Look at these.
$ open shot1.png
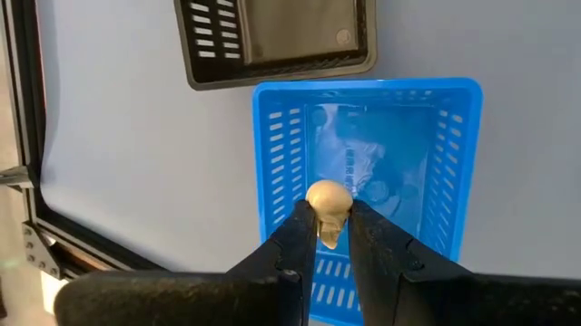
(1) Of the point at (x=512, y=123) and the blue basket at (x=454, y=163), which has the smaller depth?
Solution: the blue basket at (x=454, y=163)
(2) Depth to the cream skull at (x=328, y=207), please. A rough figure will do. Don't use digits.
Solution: nine centimetres
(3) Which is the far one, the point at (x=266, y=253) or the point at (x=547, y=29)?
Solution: the point at (x=547, y=29)
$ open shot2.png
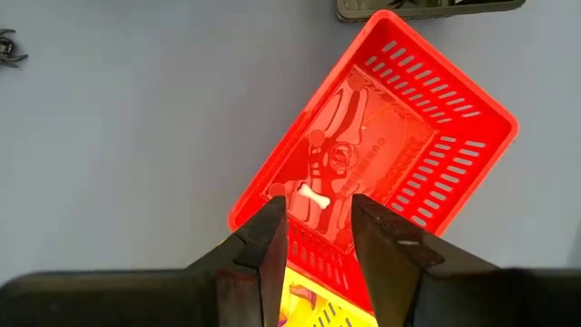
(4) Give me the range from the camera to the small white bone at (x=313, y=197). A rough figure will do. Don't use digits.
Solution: twenty-two centimetres
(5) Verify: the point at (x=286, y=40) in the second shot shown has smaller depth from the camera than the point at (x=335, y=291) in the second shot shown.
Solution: no
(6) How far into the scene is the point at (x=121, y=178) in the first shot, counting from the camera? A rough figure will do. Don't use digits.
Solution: thirty centimetres
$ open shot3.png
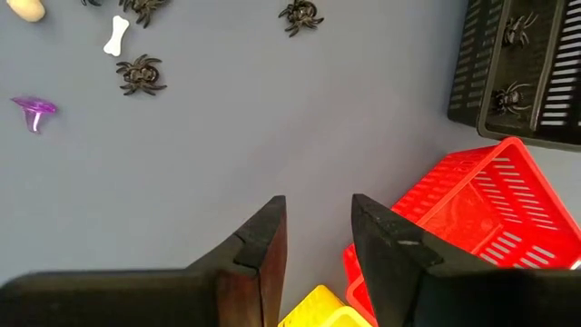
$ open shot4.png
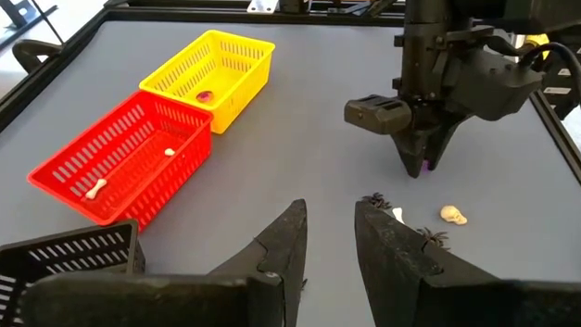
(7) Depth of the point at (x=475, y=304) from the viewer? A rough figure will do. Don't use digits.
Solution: four centimetres
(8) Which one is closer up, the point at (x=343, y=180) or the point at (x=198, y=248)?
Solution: the point at (x=198, y=248)
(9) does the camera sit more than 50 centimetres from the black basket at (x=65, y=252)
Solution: no
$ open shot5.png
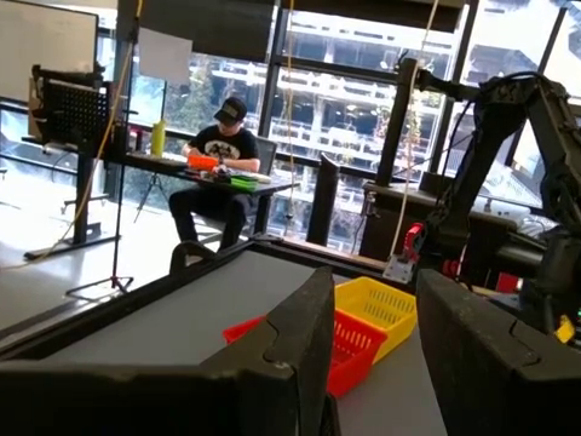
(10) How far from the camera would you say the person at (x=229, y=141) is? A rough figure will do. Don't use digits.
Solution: two hundred seventy-three centimetres
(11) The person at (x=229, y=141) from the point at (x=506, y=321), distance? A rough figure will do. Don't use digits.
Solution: two hundred seventy-six centimetres
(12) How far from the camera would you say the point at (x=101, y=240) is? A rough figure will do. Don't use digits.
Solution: three hundred centimetres
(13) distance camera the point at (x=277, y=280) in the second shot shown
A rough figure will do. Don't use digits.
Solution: eight centimetres
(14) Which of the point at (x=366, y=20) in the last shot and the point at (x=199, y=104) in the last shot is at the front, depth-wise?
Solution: the point at (x=366, y=20) in the last shot
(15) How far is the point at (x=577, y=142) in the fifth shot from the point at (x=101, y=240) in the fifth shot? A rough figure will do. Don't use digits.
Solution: three hundred ten centimetres
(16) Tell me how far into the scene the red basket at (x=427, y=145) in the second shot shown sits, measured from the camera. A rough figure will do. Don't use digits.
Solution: twenty-three centimetres
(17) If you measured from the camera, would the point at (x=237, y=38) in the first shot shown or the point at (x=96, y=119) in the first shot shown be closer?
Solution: the point at (x=237, y=38) in the first shot shown
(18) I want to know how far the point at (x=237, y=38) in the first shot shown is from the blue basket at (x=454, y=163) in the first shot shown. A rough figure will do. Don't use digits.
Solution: sixteen centimetres
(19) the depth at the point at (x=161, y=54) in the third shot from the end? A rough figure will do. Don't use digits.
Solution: twenty centimetres
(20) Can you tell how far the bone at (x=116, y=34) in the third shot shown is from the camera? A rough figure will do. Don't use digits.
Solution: nineteen centimetres
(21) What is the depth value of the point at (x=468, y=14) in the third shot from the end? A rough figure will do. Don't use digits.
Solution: twenty-two centimetres
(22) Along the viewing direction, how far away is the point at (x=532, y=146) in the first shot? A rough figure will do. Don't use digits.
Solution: eighteen centimetres
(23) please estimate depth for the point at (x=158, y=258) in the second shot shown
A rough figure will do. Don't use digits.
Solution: twenty-two centimetres
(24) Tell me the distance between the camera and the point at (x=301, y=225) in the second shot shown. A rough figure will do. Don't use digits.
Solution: twenty-three centimetres
